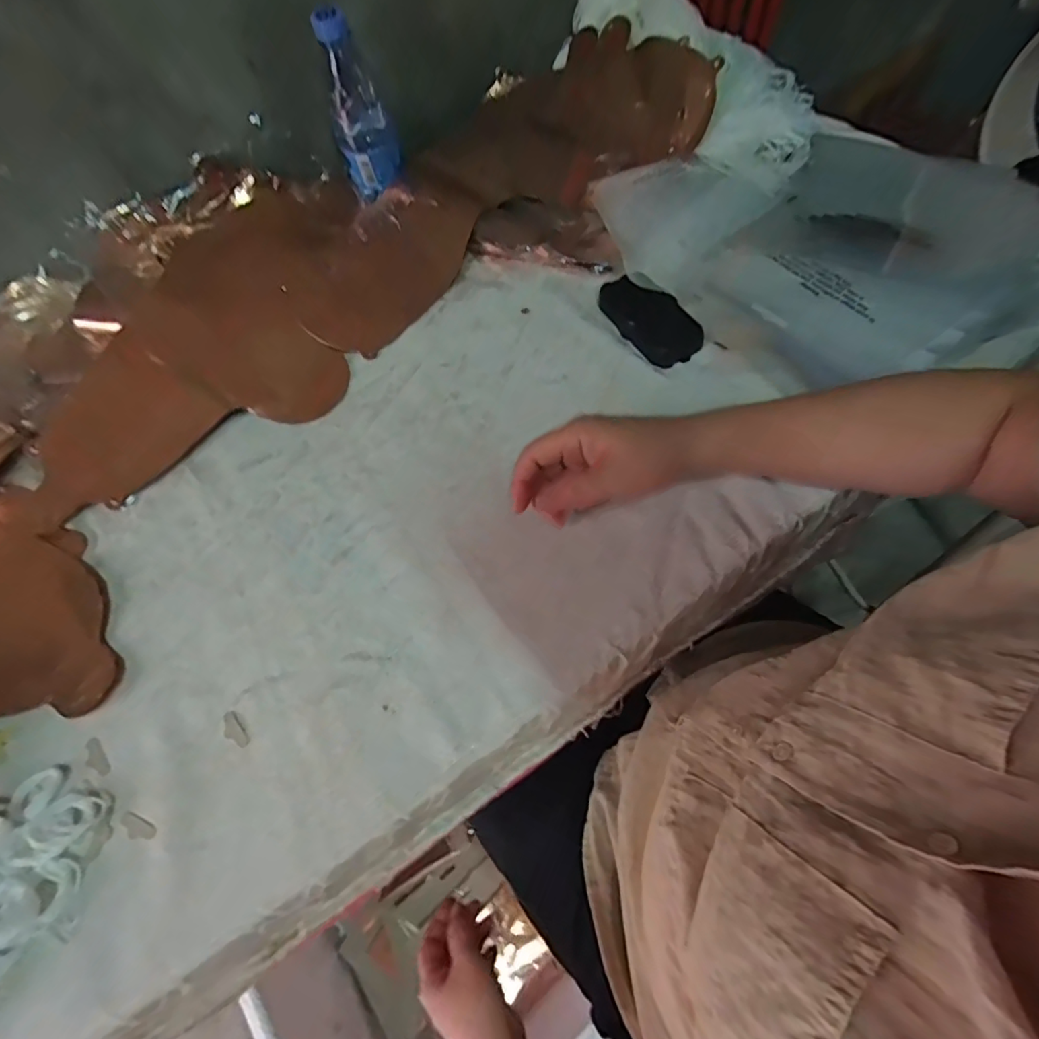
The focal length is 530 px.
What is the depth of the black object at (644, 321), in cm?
47.3
